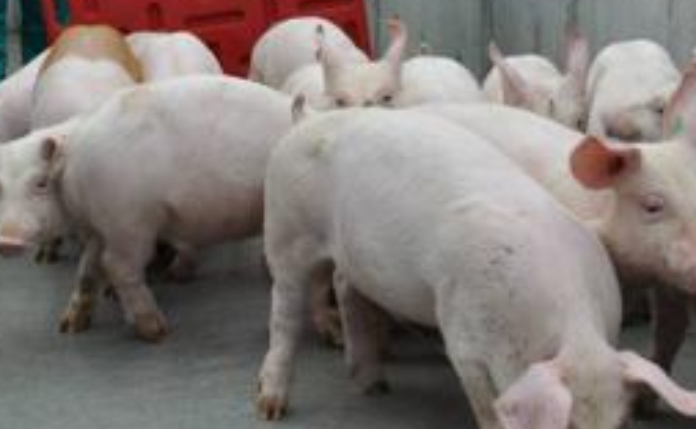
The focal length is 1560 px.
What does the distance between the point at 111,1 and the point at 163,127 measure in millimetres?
1956

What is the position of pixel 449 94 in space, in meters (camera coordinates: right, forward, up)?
(0.31, 4.74, 0.36)

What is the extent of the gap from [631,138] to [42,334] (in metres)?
1.67

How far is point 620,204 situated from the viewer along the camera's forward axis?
3143 mm

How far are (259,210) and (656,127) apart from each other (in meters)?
1.07

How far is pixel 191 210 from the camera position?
4086mm

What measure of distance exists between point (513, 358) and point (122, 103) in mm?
1695

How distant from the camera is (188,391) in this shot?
372 cm

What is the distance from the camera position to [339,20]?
597 cm

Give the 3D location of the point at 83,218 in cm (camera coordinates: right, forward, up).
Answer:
(-70, 417, -1)

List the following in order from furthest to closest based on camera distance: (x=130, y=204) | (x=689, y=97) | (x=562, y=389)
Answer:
(x=130, y=204), (x=689, y=97), (x=562, y=389)

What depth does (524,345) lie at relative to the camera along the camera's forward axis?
2.86 m

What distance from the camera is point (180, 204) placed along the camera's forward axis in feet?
13.4

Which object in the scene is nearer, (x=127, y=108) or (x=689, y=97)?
(x=689, y=97)

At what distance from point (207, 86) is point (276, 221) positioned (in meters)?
0.68

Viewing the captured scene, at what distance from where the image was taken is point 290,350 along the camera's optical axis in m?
3.57

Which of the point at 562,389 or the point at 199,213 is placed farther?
the point at 199,213

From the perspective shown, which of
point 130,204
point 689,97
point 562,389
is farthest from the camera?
point 130,204

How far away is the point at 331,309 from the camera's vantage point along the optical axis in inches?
165

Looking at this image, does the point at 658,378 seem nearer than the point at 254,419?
Yes

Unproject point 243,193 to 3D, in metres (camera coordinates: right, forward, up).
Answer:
(-0.27, 4.09, 0.05)

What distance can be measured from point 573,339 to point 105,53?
2.79m

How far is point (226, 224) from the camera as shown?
4.15m
